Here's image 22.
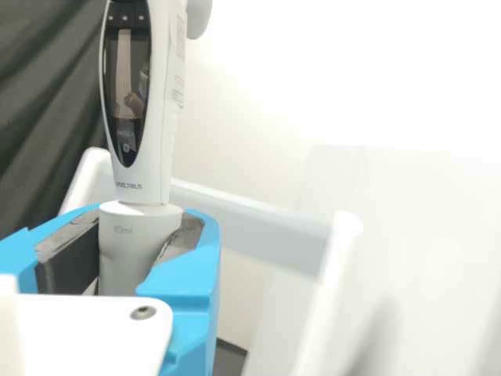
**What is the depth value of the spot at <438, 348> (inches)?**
roughly 10.1 inches

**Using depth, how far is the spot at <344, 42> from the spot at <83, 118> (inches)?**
roughly 33.3 inches

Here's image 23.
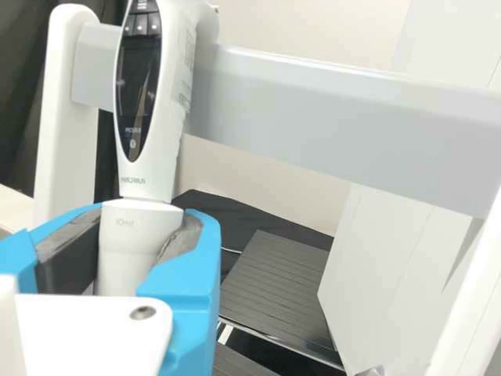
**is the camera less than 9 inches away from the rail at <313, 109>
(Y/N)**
Y

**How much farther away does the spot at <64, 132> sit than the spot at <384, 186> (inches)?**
roughly 2.8 inches

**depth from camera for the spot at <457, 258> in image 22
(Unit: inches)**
roughly 10.2 inches

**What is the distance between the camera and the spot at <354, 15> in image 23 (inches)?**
roughly 34.5 inches

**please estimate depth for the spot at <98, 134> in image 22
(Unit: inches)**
roughly 45.5 inches

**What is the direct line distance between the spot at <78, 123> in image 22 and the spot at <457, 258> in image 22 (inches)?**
roughly 43.8 inches

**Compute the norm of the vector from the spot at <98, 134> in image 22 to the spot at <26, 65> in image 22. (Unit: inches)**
roughly 11.2 inches

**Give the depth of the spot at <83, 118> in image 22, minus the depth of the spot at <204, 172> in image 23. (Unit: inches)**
-7.4 inches

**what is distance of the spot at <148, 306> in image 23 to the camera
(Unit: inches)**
roughly 2.7 inches

